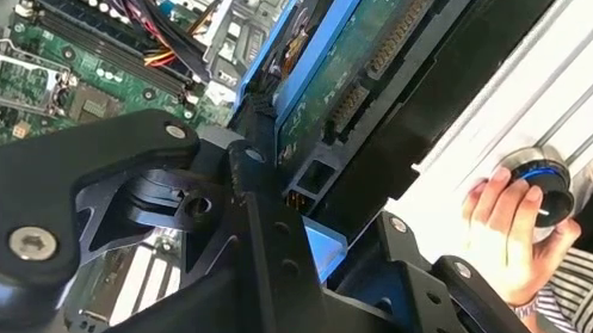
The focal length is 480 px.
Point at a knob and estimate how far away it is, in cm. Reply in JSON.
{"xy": [538, 165], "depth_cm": 44.3}
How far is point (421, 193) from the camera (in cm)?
49.0
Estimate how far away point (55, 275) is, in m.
0.063
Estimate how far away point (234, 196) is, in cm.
10.3
